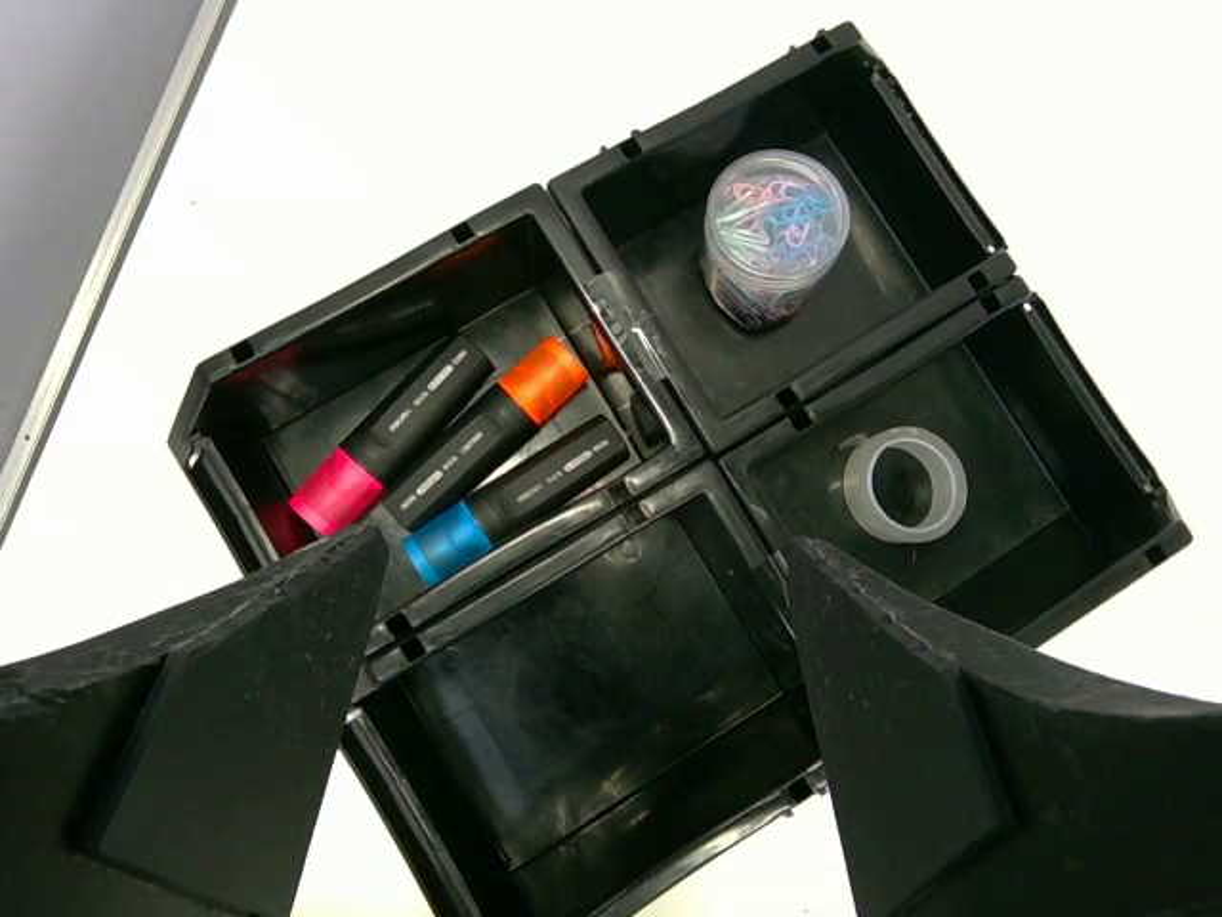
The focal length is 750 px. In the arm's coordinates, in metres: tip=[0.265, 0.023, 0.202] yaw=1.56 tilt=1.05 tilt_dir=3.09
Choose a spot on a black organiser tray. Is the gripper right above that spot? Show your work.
Black organiser tray: pixel (579, 715)
Spot straight below the gripper: (568, 565)
Error right in the picture ≈ 0.008 m
Error up in the picture ≈ -0.063 m
Picture right, in the arm's axes = (cos(yaw), sin(yaw)) = (cos(1.56), sin(1.56)) = (0.011, 1.000)
Picture up, in the arm's axes = (-sin(yaw), cos(yaw)) = (-1.000, 0.011)
Move = error right × picture right + error up × picture up = 0.008 × (0.011, 1.000) + (-0.063) × (-1.000, 0.011) = (0.063, 0.007) m
Target = tip + move = (0.265, 0.023) + (0.063, 0.007) = (0.328, 0.030) m
Length of the move = √(0.063² + 0.007²) = 0.063 m
Lined up (within 0.02 m)? 0.063 ≥ 0.02, so no
